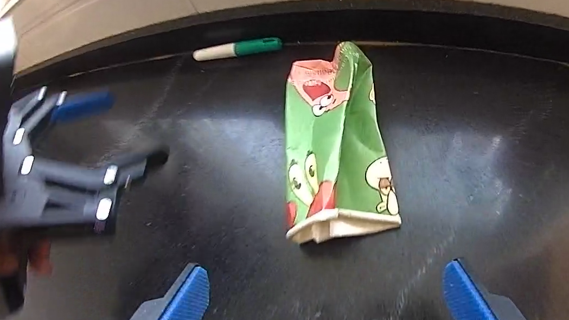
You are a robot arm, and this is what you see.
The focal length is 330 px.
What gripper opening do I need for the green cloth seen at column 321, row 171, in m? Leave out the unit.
0.06

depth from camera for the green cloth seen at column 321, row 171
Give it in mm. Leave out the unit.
187

